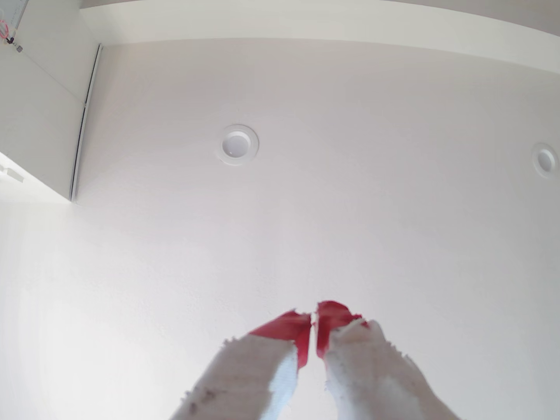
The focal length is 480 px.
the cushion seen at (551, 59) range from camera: not visible
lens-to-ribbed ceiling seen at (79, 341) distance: ribbed ceiling not visible
the white ceiling seen at (325, 221) range from camera: 79.2 centimetres
